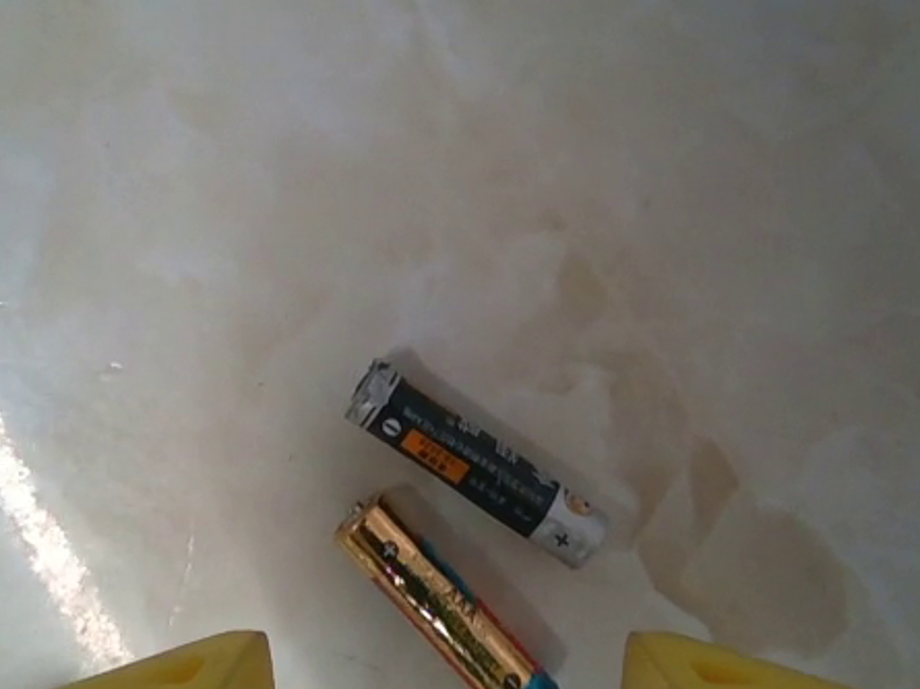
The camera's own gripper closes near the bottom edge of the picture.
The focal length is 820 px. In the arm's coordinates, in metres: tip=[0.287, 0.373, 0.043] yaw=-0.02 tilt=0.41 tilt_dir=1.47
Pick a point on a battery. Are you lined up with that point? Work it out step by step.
Battery: at (478, 466)
Where the gripper would land: (437, 582)
Offset right in the picture: about 0.006 m
Offset up in the picture: about 0.017 m
Picture right, in the arm's axes = (cos(yaw), sin(yaw)) = (cos(-0.02), sin(-0.02)) = (1.000, -0.020)
Picture up, in the arm's axes = (-sin(yaw), cos(yaw)) = (0.020, 1.000)
Move = offset right * picture right + offset up * picture up = 0.006 * (1.000, -0.020) + 0.017 * (0.020, 1.000) = (0.006, 0.017) m
Goal = tip + move = (0.287, 0.373) + (0.006, 0.017) = (0.293, 0.390) m
Length of the move = sqrt(0.006^2 + 0.017^2) = 0.018 m
Lined up (within 0.02 m)? 0.018 < 0.02, so yes
